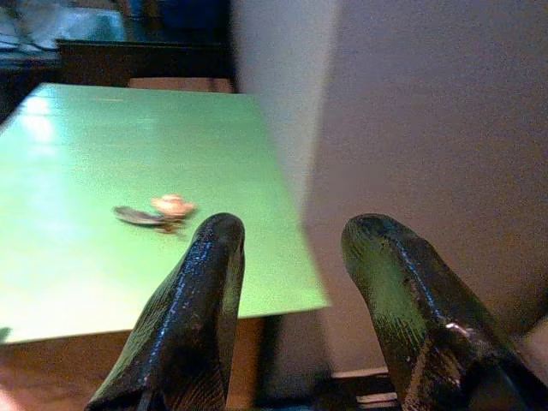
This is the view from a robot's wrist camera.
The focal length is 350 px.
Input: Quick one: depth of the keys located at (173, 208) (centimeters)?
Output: ~42.5cm
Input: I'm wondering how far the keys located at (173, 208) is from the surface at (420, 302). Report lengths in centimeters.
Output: ~39.0cm
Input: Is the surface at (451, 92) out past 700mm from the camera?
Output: No
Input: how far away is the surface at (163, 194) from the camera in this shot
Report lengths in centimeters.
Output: ~47.4cm
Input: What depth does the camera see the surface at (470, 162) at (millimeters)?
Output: ~415mm
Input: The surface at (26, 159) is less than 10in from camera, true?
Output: No
